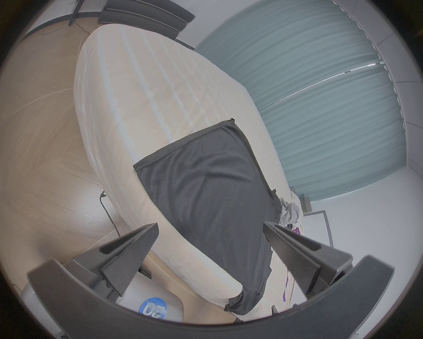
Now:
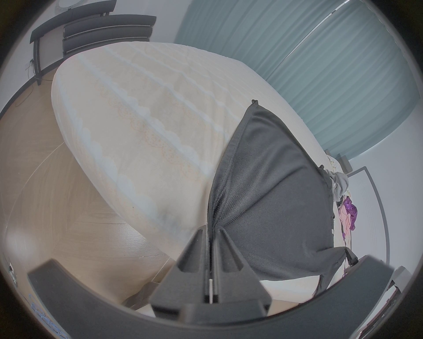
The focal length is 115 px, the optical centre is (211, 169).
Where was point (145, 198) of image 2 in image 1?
[131, 138]
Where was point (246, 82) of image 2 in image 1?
[235, 104]
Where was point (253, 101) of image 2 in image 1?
[231, 119]
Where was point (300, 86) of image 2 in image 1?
[286, 126]
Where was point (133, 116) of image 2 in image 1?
[143, 94]
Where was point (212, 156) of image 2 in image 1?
[179, 136]
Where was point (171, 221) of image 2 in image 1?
[139, 157]
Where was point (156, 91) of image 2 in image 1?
[162, 85]
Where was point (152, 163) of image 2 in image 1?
[143, 123]
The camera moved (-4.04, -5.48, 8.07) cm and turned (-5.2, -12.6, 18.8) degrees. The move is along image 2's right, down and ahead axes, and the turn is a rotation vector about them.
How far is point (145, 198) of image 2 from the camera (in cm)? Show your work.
In image 1: (131, 138)
Lens distortion: too large to triangulate
Estimated depth ≈ 10.2 cm
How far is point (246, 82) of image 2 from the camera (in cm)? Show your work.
In image 1: (235, 104)
Lens distortion: too large to triangulate
Estimated depth ≈ 43.3 cm
